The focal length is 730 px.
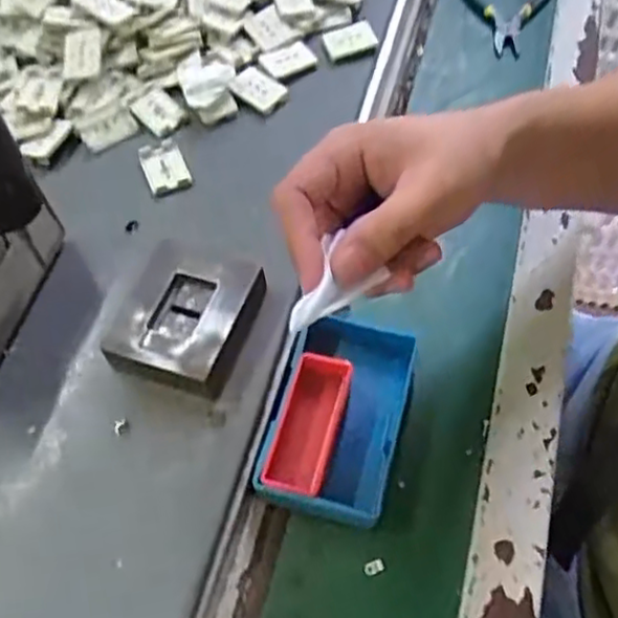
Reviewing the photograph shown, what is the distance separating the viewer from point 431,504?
407 mm

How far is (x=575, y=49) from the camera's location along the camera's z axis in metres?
0.602

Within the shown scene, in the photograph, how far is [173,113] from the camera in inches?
20.81

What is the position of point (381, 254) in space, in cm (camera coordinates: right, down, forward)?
(3.0, -2.3, 30.1)

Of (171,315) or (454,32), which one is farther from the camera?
(454,32)

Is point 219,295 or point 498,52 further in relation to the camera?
point 498,52

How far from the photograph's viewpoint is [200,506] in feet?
1.262

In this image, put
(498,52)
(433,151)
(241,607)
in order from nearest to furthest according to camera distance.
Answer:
(433,151)
(241,607)
(498,52)

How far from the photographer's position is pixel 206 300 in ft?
1.386

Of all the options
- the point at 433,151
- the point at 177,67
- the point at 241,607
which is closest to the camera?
the point at 433,151

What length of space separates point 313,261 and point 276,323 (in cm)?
12.7

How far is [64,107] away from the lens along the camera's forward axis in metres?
0.533

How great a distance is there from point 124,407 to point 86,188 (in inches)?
6.29

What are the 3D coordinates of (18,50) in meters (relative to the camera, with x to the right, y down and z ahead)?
(-0.217, -0.192, 0.559)

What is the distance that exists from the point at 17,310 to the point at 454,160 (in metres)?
0.264

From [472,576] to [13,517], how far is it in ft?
0.806

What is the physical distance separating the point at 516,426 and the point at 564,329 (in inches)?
3.04

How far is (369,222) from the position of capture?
0.298 meters

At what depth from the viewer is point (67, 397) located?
41.6cm

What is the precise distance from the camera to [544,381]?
0.437 meters

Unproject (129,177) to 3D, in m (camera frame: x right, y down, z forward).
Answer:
(-0.121, -0.088, 0.499)

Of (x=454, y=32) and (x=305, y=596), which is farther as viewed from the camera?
(x=454, y=32)

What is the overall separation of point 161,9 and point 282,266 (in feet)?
0.859
